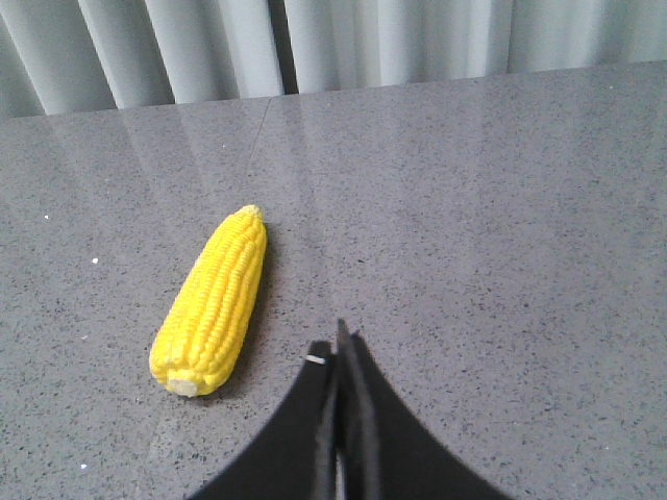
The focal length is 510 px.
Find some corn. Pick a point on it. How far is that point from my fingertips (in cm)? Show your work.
Where the fingertips would meet: pixel (343, 378), depth ≈ 11.7 cm
Corn: pixel (195, 349), depth ≈ 29.9 cm
Forward = object depth - fingertip depth = 29.9 - 11.7 = 18.2 cm
Right of the fingertips ≈ -8.1 cm
Down from the fingertips ≈ 3.3 cm
Distance = sqrt(forward^2 + right^2 + down^2) = sqrt(18.2^2 + (-8.1)^2 + 3.3^2) = 20.2 cm
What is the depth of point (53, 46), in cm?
69.5
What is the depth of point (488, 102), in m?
0.61
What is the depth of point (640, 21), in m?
0.64
